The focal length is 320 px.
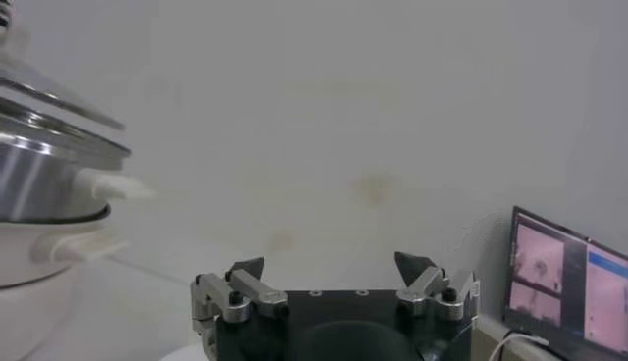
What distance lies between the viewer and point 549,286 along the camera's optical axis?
2.292 ft

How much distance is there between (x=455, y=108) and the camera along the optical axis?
28.16 inches

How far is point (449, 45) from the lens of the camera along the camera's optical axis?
705 mm

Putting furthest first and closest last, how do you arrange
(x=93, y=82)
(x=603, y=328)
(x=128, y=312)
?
(x=603, y=328) > (x=93, y=82) > (x=128, y=312)

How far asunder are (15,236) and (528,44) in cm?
94.6

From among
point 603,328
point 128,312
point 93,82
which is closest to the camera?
point 128,312

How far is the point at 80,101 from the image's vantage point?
22.99 inches

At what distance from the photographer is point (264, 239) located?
2.165 ft

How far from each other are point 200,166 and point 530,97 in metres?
0.754

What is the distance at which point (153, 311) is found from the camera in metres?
0.482

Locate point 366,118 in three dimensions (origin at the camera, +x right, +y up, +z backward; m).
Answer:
(0.106, 0.144, -0.683)

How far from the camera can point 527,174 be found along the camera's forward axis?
2.481 feet

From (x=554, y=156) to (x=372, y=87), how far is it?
0.481 m

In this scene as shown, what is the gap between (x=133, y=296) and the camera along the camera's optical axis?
503 mm

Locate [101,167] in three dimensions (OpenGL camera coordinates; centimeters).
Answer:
(-20.2, 1.8, -30.1)

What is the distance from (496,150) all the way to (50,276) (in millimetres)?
811

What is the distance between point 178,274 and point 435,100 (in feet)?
2.123

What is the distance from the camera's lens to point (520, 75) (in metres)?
0.738

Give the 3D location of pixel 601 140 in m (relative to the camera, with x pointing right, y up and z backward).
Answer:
(0.700, 0.112, -0.787)

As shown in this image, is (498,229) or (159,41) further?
(498,229)

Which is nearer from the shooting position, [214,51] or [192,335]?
[192,335]

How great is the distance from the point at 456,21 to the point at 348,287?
628 millimetres

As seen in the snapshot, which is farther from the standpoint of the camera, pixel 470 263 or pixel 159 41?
pixel 470 263
